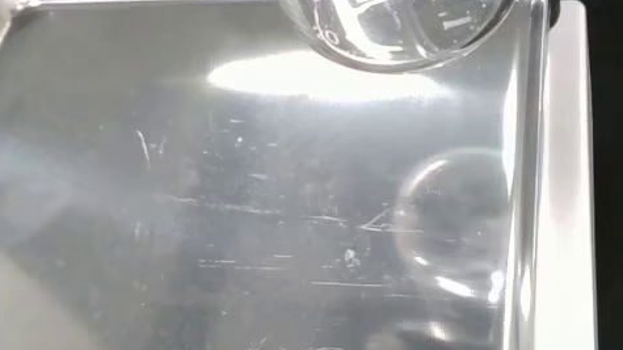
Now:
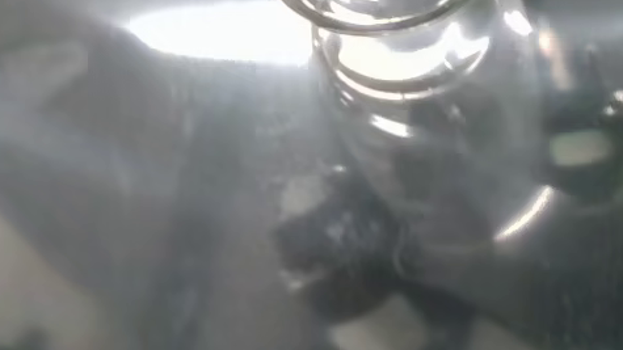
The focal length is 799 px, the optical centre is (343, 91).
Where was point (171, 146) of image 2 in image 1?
[138, 271]
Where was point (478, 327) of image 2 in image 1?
out of view
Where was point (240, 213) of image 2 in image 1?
[188, 329]
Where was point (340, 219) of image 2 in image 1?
[263, 336]
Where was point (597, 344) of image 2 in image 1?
out of view
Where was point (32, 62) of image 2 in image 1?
[33, 196]
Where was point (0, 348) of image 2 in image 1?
out of view
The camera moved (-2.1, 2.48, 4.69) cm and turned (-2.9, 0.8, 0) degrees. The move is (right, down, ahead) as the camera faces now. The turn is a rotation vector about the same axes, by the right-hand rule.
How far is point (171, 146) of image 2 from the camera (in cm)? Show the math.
Same point in image 1: (138, 271)
Lens distortion: small
Corrected for the turn = (138, 271) rotated by (2.9, -0.8, 0) degrees = (128, 230)
Disparity in y = 230 - 146 = 84 px
Pixels from centre = 230 - 91 = 139 px
Depth = (focal length * move down - pixels from centre * move ahead) / disparity = (799 * 2.48 - 139 * 4.69) / 84 = (1981.52 - 651.91) / 84 = 1329.61 / 84 = 15.8 cm
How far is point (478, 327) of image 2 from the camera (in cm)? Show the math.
Same point in image 1: out of view, so can't triangulate
Depth by eye: about 12.8 cm
